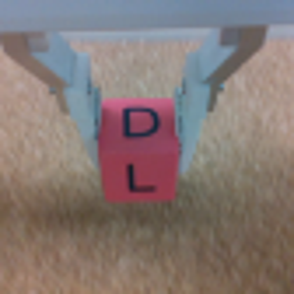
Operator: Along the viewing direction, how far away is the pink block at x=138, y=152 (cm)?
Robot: Seen from the camera, the pink block at x=138, y=152 lies at a depth of 16.5 cm.
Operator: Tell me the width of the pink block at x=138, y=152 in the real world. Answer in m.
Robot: The width of the pink block at x=138, y=152 is 0.035 m.
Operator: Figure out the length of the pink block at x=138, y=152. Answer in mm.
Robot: The longest visible dimension of the pink block at x=138, y=152 is 53 mm.
